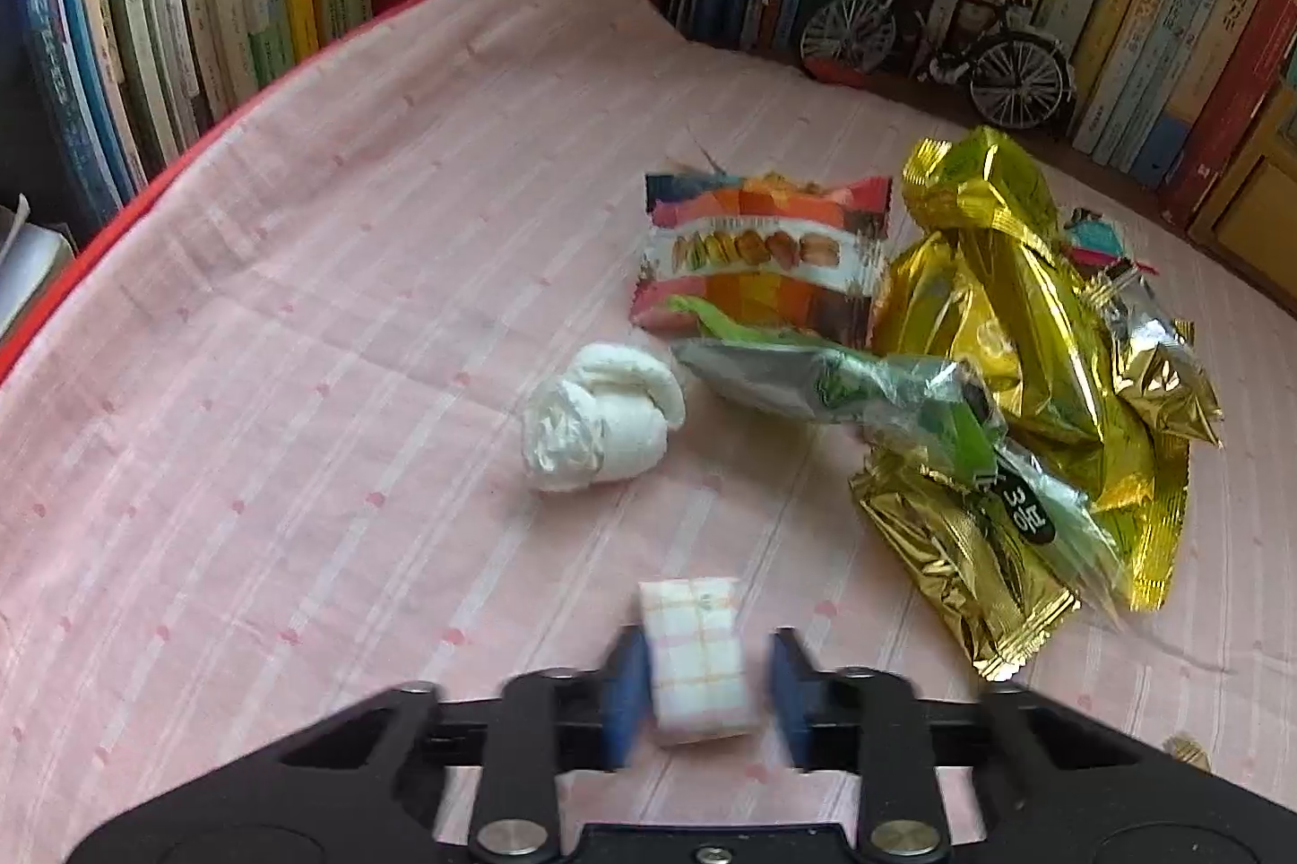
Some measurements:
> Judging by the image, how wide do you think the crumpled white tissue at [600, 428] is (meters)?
0.045 m
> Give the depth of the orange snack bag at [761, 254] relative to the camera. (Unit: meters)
0.192 m
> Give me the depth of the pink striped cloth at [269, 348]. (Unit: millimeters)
201 mm
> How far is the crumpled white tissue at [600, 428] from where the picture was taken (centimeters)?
17.3 cm
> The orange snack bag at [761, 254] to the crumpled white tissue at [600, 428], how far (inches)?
2.8 in
